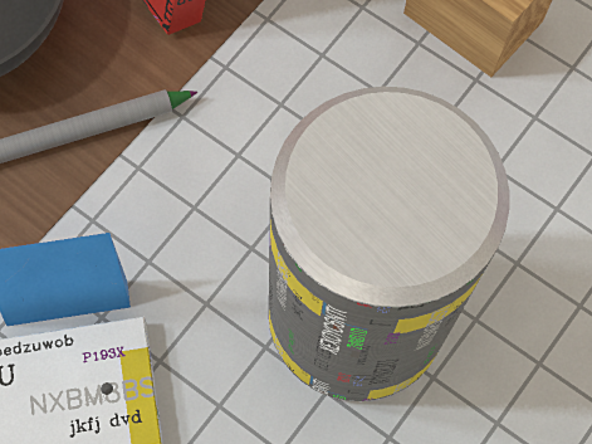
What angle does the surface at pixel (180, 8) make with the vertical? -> About 0°.
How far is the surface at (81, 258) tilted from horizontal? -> About 78°.
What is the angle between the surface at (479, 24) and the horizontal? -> About 90°.
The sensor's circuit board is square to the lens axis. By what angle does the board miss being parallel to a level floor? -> About 22°.
